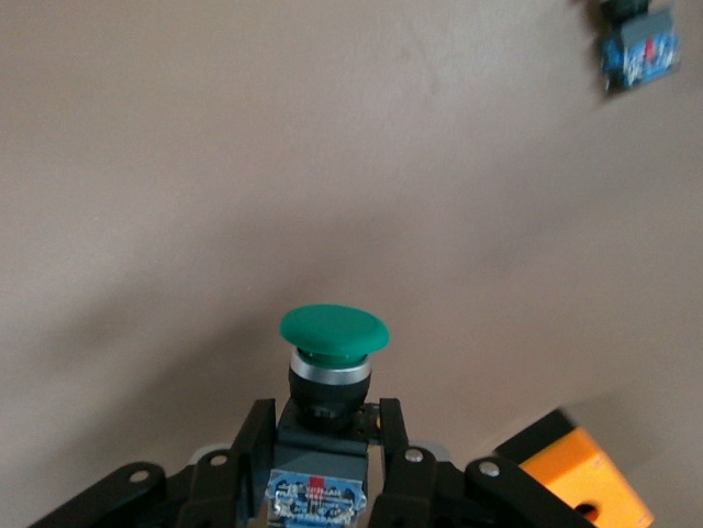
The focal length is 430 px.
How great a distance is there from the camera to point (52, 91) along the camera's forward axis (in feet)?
1.013

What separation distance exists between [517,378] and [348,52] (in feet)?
0.959

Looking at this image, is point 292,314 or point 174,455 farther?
point 174,455

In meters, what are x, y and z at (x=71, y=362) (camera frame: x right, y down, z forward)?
(-0.239, 0.082, 0.357)

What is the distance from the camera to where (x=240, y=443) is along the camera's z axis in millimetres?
126

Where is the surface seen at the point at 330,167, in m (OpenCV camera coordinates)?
(-0.018, -0.074, 0.321)

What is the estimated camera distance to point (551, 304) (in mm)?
344

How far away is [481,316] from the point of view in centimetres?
34.7

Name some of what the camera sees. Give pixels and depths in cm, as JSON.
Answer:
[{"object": "green-capped button", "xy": [333, 331], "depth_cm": 13.9}]

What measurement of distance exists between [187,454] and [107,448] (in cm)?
7.1

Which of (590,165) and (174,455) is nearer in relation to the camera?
(590,165)

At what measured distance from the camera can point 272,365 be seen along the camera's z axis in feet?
1.173

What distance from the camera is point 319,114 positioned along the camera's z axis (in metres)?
0.312

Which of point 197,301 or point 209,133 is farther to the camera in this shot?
point 197,301

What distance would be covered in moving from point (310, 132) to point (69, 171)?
18.7 cm

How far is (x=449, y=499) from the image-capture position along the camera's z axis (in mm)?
105

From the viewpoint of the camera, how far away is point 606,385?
36.1cm

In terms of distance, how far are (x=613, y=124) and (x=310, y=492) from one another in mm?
324
